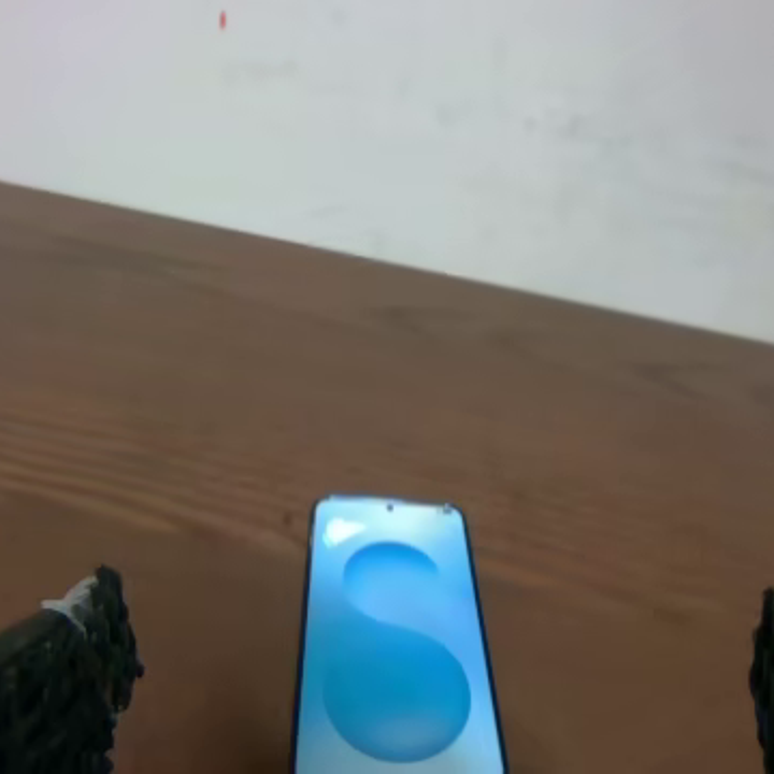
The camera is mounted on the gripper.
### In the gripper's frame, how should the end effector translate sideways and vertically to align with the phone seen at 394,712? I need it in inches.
Left by 0.8 inches / down by 5.8 inches.

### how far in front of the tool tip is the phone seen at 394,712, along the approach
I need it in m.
0.106 meters.

